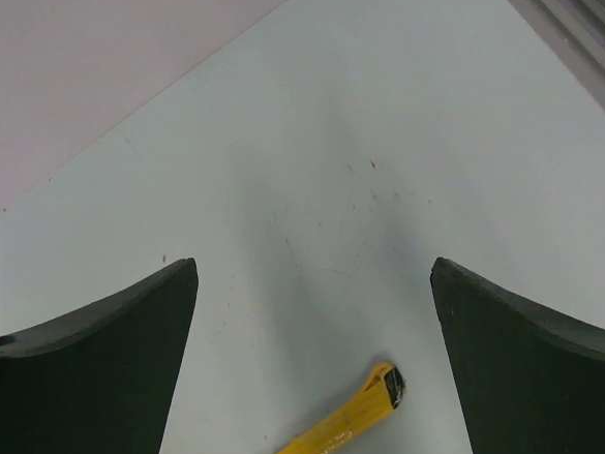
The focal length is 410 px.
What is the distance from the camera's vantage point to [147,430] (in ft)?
0.359

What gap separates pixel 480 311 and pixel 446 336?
0.032 metres

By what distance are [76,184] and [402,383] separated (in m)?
0.475

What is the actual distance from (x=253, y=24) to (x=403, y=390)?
1.396 feet

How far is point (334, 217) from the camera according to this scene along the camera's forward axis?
1.223 ft

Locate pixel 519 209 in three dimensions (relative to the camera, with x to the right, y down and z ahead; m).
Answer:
(0.170, -0.014, 0.308)

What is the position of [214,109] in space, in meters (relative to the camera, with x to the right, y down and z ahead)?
(-0.102, -0.137, 0.471)

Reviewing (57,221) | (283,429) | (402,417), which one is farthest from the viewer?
(57,221)

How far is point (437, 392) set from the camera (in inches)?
11.81

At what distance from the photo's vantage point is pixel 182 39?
449 mm

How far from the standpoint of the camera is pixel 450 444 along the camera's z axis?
0.945 ft

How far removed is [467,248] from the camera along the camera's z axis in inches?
12.48

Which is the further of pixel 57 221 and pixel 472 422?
pixel 57 221

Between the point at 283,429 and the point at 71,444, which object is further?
the point at 283,429

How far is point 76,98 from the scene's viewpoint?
46.6cm

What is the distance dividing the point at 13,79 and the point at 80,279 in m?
0.229

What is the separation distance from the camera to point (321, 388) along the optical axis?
0.338 metres

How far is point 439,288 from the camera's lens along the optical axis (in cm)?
14.1

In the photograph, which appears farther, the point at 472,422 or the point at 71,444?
the point at 472,422

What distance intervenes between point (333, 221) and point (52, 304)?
0.371 metres

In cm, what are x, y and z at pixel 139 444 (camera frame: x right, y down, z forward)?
(-4.2, 5.6, 10.5)

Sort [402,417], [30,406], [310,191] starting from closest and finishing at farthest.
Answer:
1. [30,406]
2. [402,417]
3. [310,191]

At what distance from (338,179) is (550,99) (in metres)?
0.189
